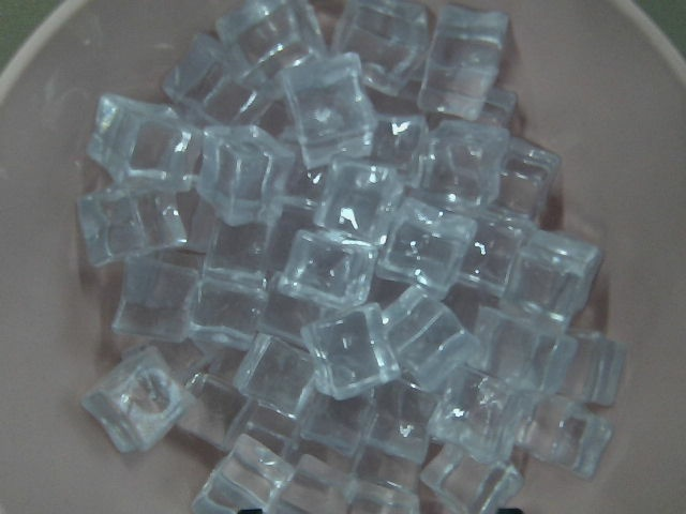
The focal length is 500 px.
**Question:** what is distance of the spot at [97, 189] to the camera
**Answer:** 15.2 centimeters

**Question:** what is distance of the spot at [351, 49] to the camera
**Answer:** 14.6 centimeters

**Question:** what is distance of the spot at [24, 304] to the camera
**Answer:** 13.9 centimeters

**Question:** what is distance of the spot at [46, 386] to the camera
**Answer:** 14.8 centimeters

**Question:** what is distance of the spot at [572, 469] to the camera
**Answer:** 15.9 centimeters

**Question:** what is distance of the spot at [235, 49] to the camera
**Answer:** 14.7 centimeters

